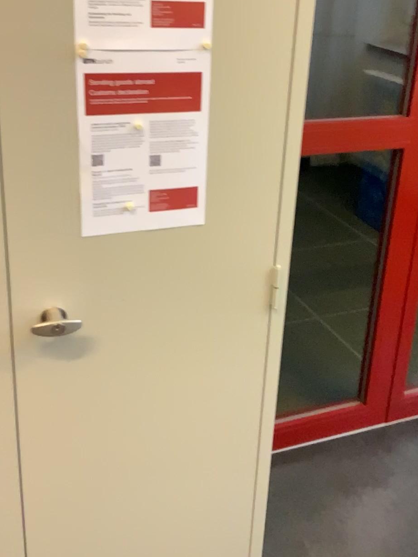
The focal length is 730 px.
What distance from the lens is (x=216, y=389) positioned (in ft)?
4.70

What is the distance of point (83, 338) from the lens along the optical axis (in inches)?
50.1

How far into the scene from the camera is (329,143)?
6.59 feet

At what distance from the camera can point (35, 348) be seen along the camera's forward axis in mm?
1251

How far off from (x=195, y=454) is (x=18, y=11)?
0.90 metres

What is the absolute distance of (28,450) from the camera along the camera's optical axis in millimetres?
1339

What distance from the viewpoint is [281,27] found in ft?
3.77

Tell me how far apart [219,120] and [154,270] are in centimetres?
28

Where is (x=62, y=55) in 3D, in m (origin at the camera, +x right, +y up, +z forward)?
(-0.21, 0.32, 1.05)

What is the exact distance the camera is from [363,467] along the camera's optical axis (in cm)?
236

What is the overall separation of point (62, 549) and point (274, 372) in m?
0.53

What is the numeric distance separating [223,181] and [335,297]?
7.47 ft

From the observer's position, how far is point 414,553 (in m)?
2.06

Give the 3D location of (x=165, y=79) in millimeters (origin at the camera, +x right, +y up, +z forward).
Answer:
(-68, 309, 1119)

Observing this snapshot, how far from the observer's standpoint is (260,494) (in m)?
1.60

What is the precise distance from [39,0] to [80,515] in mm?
944

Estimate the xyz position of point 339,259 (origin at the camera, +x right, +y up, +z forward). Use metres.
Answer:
(0.68, 0.10, 3.81)
